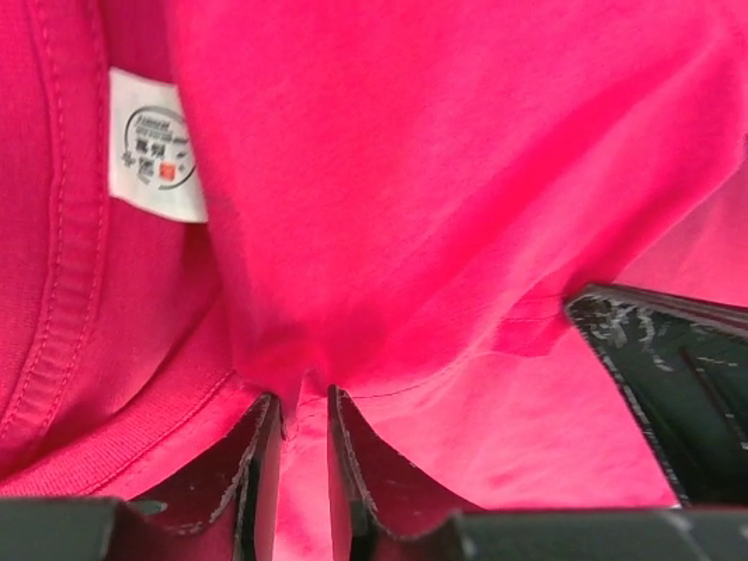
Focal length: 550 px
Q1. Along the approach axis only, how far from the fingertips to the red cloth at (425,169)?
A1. about 4 cm

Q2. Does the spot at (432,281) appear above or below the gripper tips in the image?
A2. above

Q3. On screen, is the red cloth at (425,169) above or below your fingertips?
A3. above

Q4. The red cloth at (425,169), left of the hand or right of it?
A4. right

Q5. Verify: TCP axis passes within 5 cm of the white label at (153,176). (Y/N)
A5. N

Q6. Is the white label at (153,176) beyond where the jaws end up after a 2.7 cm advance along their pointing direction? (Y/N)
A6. N

